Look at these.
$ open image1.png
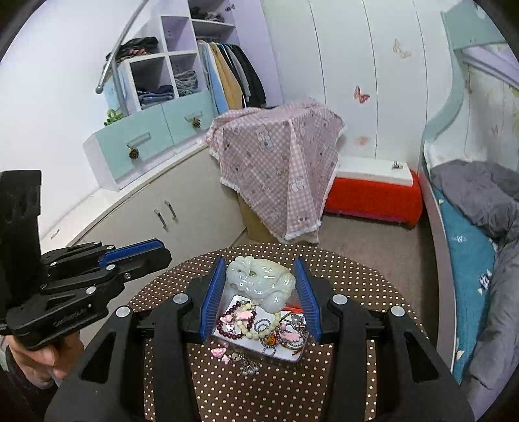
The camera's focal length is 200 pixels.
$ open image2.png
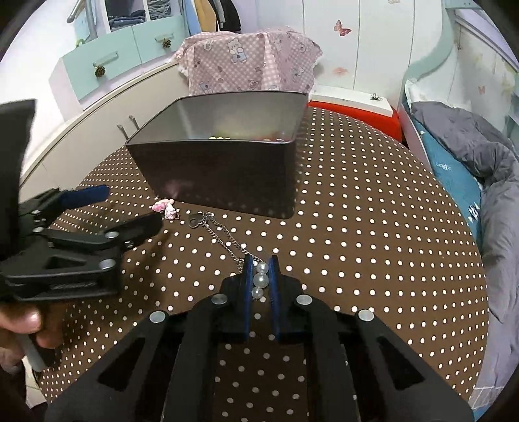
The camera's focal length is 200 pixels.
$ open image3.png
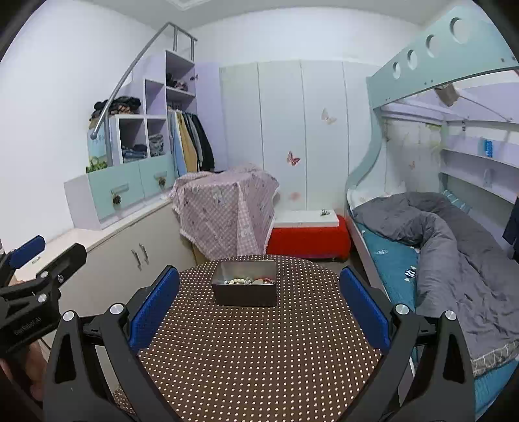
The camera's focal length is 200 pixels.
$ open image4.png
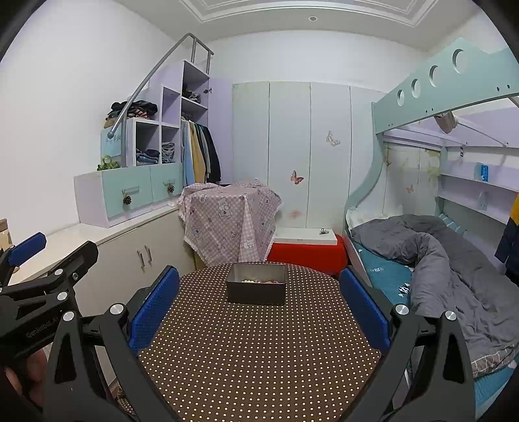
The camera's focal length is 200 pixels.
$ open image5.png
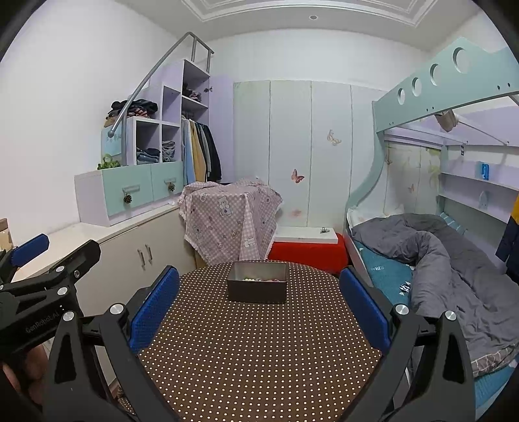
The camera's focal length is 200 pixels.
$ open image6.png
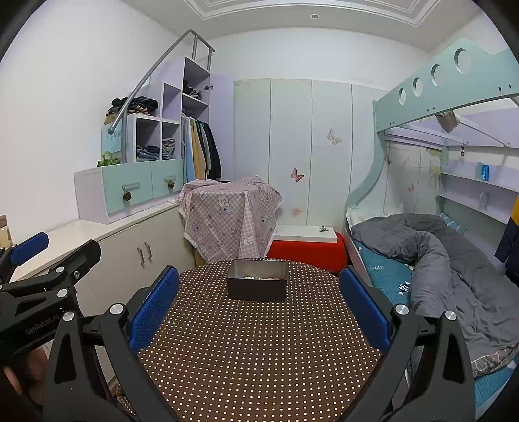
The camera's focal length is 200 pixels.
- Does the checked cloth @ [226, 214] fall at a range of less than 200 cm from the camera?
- yes
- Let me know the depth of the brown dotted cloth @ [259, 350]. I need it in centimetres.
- approximately 31.1 cm
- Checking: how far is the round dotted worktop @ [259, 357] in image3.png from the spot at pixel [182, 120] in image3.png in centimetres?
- approximately 157.3 cm
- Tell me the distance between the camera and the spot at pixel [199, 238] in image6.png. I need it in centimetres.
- approximately 138.6 cm
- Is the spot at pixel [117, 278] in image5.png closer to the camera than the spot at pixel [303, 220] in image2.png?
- no
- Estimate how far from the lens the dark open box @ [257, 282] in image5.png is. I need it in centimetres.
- approximately 44.5 cm
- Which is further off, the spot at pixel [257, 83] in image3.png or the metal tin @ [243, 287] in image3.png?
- the spot at pixel [257, 83] in image3.png
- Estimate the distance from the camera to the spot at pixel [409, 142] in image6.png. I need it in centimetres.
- approximately 149.0 cm
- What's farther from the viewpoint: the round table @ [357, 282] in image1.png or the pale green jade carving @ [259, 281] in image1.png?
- the round table
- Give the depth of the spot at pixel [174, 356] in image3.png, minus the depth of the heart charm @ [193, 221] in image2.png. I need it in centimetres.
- 12.3 cm
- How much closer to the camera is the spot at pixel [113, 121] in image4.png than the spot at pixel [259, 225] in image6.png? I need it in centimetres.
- 56.4 cm
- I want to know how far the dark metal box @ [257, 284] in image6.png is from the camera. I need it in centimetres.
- approximately 44.7 cm
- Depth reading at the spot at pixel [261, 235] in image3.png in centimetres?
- approximately 152.3 cm
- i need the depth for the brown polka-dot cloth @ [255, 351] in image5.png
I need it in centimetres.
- approximately 31.4 cm
